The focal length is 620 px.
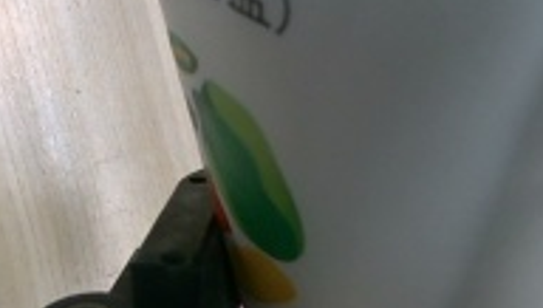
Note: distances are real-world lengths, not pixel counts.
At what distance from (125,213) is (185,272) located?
12.1 cm

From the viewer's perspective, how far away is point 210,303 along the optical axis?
7.7 cm

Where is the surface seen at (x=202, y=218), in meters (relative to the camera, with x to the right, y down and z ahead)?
(-0.009, 0.009, 0.086)

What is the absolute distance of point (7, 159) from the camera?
170mm

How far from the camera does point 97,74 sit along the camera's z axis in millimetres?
193

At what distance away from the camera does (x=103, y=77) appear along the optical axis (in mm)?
193

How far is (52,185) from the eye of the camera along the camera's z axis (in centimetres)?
17.7

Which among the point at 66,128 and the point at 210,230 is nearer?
the point at 210,230

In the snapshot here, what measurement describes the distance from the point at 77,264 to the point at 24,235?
1.7 centimetres

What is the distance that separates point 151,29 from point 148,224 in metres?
0.065

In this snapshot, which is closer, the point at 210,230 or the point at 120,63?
the point at 210,230

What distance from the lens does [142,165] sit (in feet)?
0.646

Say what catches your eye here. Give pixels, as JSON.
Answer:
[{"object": "bag", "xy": [513, 117]}]

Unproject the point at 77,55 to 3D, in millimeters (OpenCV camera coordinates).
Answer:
(-57, -29, 189)

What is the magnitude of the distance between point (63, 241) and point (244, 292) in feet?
0.338

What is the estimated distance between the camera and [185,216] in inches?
3.43

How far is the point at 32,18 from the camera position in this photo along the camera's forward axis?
0.598 feet
